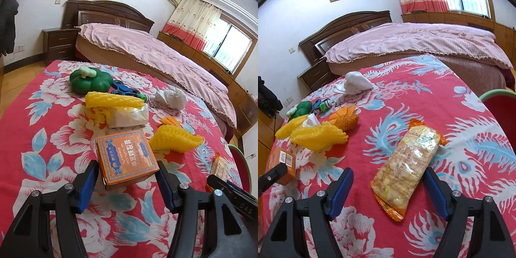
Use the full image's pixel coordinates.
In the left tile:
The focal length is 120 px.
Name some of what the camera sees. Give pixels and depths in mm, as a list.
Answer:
- green toy (89, 82): 212 mm
- white tissue pack (129, 117): 186 mm
- blue spinner (125, 91): 260 mm
- orange cardboard box (126, 156): 106 mm
- red floral tablecloth (29, 138): 132 mm
- crumpled white tissue (171, 98): 264 mm

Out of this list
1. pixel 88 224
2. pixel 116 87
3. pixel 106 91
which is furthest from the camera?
pixel 116 87

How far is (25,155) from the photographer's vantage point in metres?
0.117

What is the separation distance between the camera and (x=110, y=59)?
1001mm

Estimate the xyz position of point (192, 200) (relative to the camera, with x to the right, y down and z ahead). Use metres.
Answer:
(0.040, 0.045, 0.060)

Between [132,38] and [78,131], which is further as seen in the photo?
[132,38]

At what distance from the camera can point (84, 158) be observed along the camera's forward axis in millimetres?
147

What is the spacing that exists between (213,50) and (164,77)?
3.124 metres

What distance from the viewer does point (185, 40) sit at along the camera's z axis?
7.612 feet

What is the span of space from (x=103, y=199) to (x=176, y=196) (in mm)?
89

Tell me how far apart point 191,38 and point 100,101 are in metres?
3.533

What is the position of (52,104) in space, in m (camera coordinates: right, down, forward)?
(-0.136, -0.045, 0.184)

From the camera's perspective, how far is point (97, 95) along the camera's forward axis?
5.78 inches

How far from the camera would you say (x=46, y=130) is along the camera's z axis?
0.152 m

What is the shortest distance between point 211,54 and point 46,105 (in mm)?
3829

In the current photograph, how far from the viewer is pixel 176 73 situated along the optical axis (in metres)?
0.777

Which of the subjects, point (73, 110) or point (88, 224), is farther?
point (73, 110)

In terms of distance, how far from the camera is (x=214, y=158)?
0.228 meters
